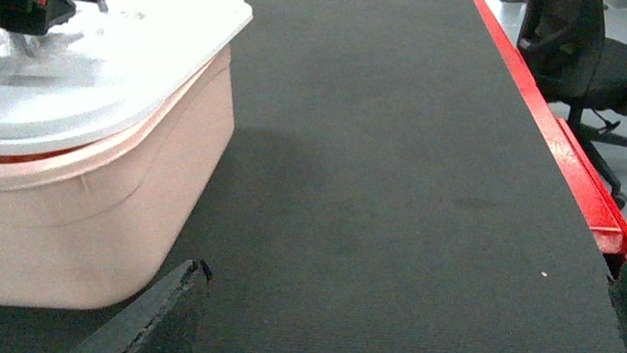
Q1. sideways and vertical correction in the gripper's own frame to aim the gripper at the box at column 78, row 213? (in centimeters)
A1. Left 17.8 centimeters / down 10.5 centimeters

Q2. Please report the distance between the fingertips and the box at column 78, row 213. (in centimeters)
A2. Roughly 26.3 centimeters

